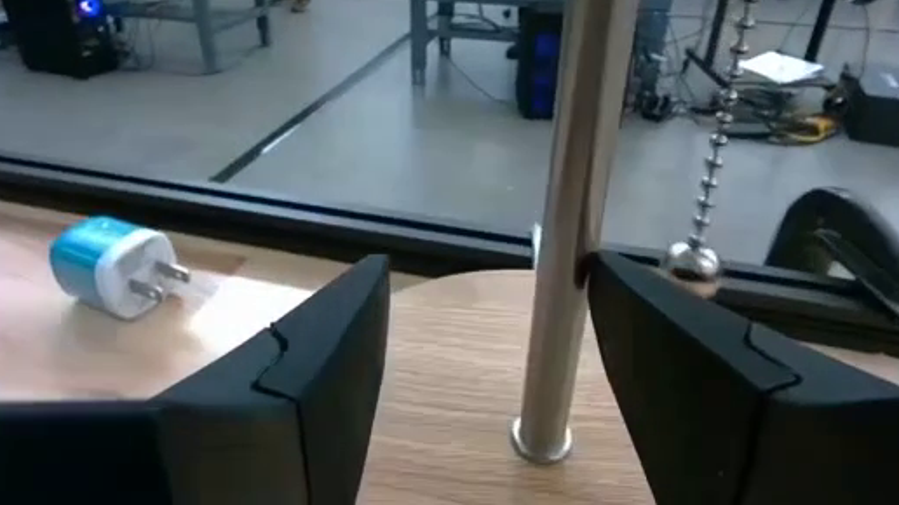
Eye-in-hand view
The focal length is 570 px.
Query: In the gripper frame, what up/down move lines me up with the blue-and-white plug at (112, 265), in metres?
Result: 0.04 down
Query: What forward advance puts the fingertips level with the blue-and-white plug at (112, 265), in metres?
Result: 0.09
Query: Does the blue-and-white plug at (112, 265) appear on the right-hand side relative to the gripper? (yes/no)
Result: no
